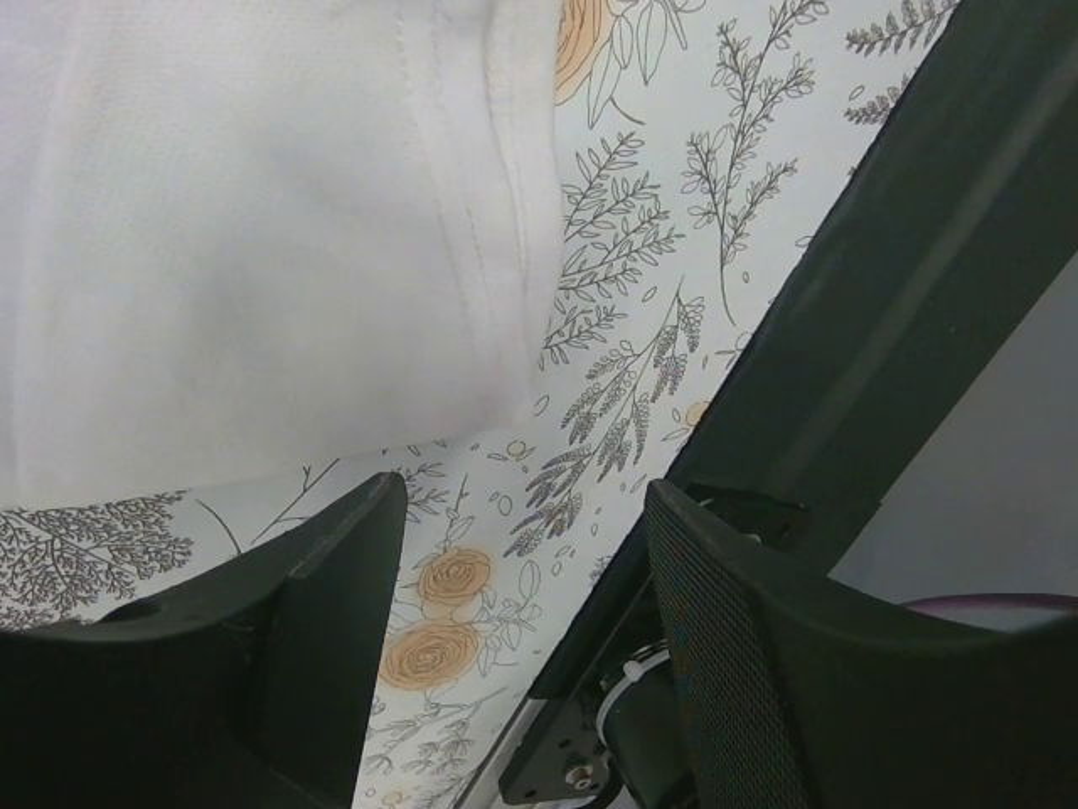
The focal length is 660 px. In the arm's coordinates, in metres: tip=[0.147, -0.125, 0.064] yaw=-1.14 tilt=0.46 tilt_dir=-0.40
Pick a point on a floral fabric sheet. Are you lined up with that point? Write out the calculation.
Floral fabric sheet: pixel (720, 118)
Going straight down, the gripper lands at: (458, 379)
Error right in the image ≈ 0.075 m
Error up in the image ≈ 0.067 m
Image right, in the arm's axes = (cos(yaw), sin(yaw)) = (cos(-1.14), sin(-1.14)) = (0.418, -0.909)
Image up, in the arm's axes = (-sin(yaw), cos(yaw)) = (0.909, 0.418)
Move = error right × image right + error up × image up = 0.075 × (0.418, -0.909) + 0.067 × (0.909, 0.418) = (0.092, -0.040) m
Goal = tip + move = (0.147, -0.125) + (0.092, -0.040) = (0.239, -0.165) m
Length of the move = √(0.092² + (-0.040)²) = 0.100 m
Lined up (within 0.02 m)? 0.100 ≥ 0.02, so no
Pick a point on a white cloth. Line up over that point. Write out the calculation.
White cloth: pixel (282, 248)
Going straight down, the gripper lands at: (458, 379)
Error right in the image ≈ -0.041 m
Error up in the image ≈ 0.044 m
Image right, in the arm's axes = (cos(yaw), sin(yaw)) = (cos(-1.14), sin(-1.14)) = (0.418, -0.909)
Image up, in the arm's axes = (-sin(yaw), cos(yaw)) = (0.909, 0.418)
Move = error right × image right + error up × image up = -0.041 × (0.418, -0.909) + 0.044 × (0.909, 0.418) = (0.023, 0.056) m
Goal = tip + move = (0.147, -0.125) + (0.023, 0.056) = (0.170, -0.069) m
Length of the move = √(0.023² + 0.056²) = 0.061 m
Already lined up (within 0.02 m)? 0.061 ≥ 0.02, so no
